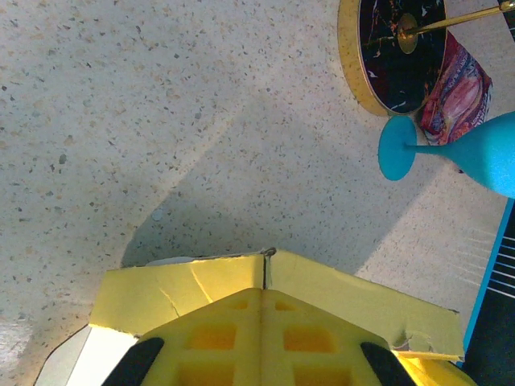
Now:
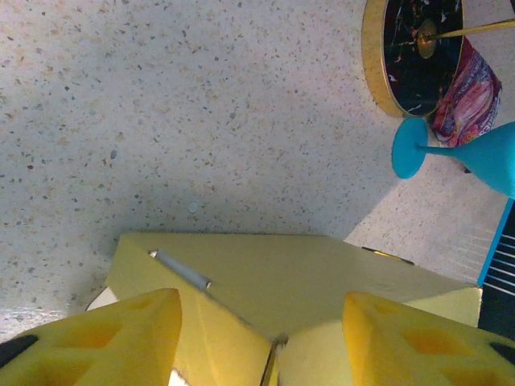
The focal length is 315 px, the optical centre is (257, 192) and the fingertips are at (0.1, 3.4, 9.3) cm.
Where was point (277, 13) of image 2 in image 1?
[242, 8]
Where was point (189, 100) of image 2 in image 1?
[147, 100]
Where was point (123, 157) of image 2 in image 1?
[74, 162]
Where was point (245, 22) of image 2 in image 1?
[207, 18]
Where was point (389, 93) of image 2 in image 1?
[370, 91]
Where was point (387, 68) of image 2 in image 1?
[366, 64]
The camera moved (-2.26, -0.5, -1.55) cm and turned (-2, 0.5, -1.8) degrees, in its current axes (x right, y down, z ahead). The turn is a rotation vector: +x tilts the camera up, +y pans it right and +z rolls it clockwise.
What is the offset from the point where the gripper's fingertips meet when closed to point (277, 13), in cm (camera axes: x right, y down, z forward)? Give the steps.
Same point in image 1: (242, 8)
Lens distortion: small
With the camera's turn undone = (242, 8) rotated by (2, -0.5, 1.8) degrees = (245, -8)
Shift in x = 245 - 277 = -32 px
Pixels from centre = 245 - 257 = -12 px
Depth = (focal length * move right - pixels from centre * move ahead) / shift = (315 * (-2.26) - (-12) * (-1.55)) / (-32) = (-711.9 - 18.6) / (-32) = -730.5 / (-32) = 22.8 cm
Right of the camera ≈ 1.5 cm
Down from the camera ≈ -13.2 cm
From the fingertips = (right, down, depth) - fingertips = (1.5, -13.2, 22.8) - (0.1, 3.4, 9.3) = (1.4, -16.6, 13.5) cm
Would closing now pinch that exact spot? no
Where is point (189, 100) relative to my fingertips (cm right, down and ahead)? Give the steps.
Same point in image 1: (147, 100)
Lens distortion: small
With the camera's turn undone = (147, 100) rotated by (2, -0.5, 1.8) degrees = (146, 84)
Shift in x = 146 - 189 = -43 px
Pixels from centre = 146 - 257 = -111 px
Depth = (focal length * move right - pixels from centre * move ahead) / shift = (315 * (-2.26) - (-111) * (-1.55)) / (-43) = (-711.9 - 172.05) / (-43) = -883.95 / (-43) = 20.6 cm
Right of the camera = (x - centre x) * depth / focal length = (189 - 257) * 20.6 / 315 = -4.4 cm
Down from the camera = (y - centre y) * depth / focal length = (100 - 192) * 20.6 / 315 = -6.0 cm
From the fingertips = (right, down, depth) - fingertips = (-4.4, -6.0, 20.6) - (0.1, 3.4, 9.3) = (-4.5, -9.4, 11.3) cm
Would closing now pinch that exact spot? no
